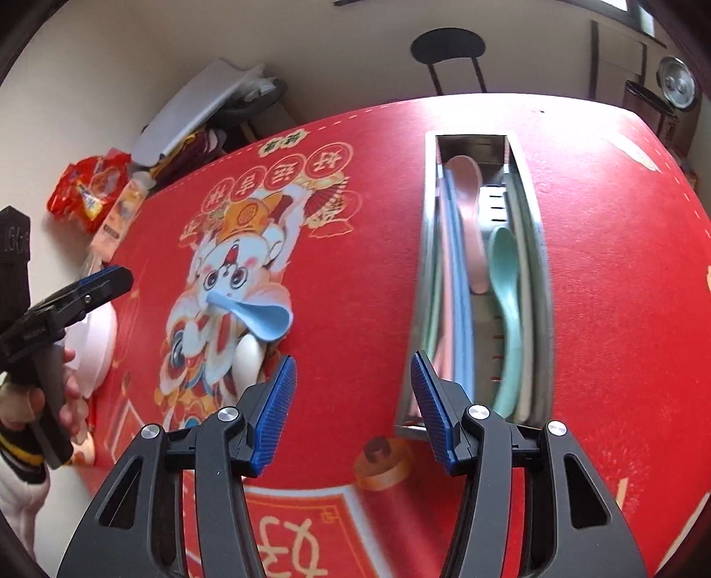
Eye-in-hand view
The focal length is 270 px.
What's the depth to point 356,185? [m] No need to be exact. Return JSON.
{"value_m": 0.31}
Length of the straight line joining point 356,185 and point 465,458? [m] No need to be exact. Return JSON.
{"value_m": 0.31}
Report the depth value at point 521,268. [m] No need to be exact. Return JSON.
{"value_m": 0.19}
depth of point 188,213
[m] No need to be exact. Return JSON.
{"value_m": 0.45}
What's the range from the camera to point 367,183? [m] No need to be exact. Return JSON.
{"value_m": 0.30}
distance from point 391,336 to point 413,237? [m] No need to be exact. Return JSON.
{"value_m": 0.10}
